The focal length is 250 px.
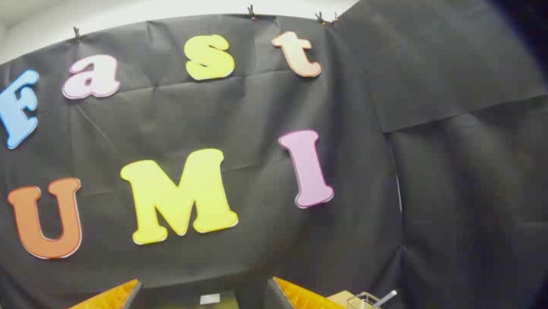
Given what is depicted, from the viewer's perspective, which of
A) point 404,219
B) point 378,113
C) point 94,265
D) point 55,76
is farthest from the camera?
point 378,113

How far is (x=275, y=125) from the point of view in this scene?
893 millimetres

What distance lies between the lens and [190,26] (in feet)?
2.993

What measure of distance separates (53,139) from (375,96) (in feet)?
4.318

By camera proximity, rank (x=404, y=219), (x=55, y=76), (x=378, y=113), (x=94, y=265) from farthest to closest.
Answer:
(x=378, y=113), (x=404, y=219), (x=55, y=76), (x=94, y=265)

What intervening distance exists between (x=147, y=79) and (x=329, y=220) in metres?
0.885

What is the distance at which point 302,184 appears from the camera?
2.774 ft

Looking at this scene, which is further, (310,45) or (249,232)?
(310,45)

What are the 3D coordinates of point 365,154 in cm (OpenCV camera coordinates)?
(38.7, -1.0, 97.3)

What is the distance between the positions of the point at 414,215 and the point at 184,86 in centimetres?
108.3

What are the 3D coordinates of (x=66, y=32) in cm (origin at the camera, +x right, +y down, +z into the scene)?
(-89.5, -75.1, 70.6)

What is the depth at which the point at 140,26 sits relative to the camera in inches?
32.64

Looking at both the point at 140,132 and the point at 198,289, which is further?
the point at 140,132

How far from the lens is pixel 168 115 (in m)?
0.774

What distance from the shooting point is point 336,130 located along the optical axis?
96.6cm

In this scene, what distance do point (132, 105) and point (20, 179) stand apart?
0.520 meters

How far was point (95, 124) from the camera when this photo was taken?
0.664 meters

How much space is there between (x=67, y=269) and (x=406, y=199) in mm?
1331

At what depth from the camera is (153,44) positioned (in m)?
0.828

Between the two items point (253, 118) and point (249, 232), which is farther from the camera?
point (253, 118)

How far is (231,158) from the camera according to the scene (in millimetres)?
812

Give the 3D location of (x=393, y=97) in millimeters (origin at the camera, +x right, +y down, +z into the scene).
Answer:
(539, -295, 952)

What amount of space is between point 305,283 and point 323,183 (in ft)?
1.379
